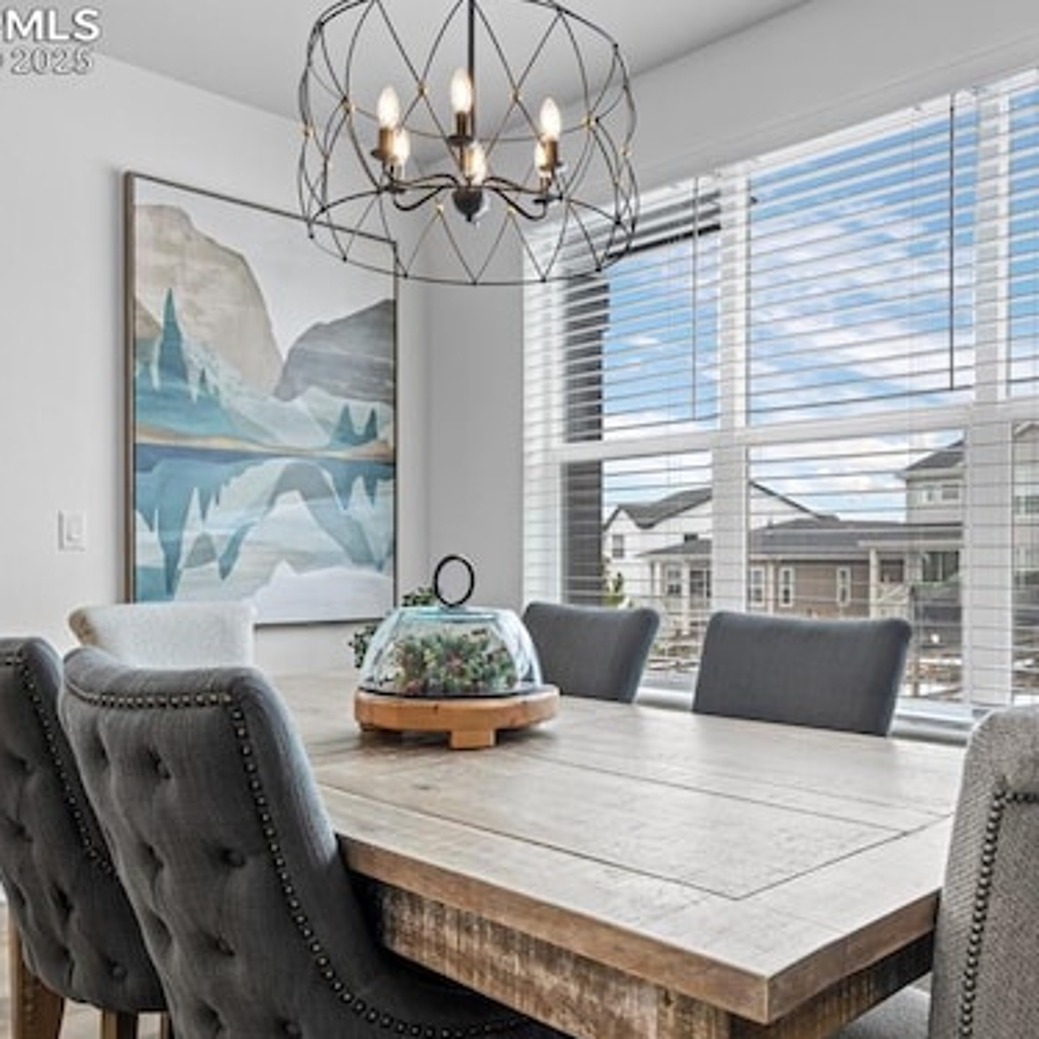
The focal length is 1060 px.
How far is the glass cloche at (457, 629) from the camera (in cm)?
200.2
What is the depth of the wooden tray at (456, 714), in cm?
194.2
